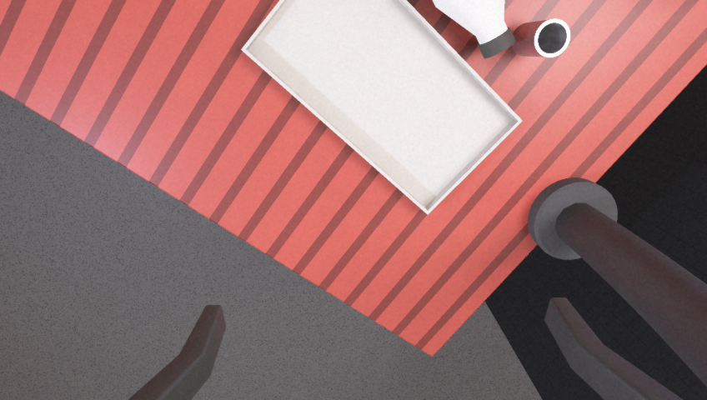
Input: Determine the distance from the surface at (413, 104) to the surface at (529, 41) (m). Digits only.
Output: 0.12
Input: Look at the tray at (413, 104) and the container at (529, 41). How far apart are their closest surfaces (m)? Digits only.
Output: 0.04
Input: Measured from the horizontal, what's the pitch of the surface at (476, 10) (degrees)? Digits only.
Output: 36
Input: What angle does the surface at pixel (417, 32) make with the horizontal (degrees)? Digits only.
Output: 0
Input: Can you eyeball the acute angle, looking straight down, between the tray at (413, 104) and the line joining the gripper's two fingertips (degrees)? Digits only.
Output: 43
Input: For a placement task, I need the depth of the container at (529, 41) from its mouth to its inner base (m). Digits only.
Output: 0.05
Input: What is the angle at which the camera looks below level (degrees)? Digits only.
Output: 71
